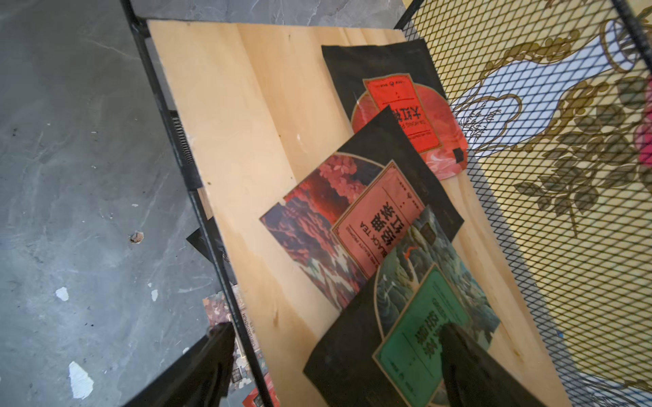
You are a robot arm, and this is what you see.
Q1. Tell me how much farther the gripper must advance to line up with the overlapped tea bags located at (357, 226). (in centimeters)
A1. 2.7 cm

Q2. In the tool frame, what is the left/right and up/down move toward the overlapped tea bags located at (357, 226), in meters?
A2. 0.010 m right; 0.033 m up

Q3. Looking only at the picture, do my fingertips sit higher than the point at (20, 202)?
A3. no

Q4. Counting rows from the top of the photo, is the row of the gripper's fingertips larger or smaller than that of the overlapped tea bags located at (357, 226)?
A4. larger

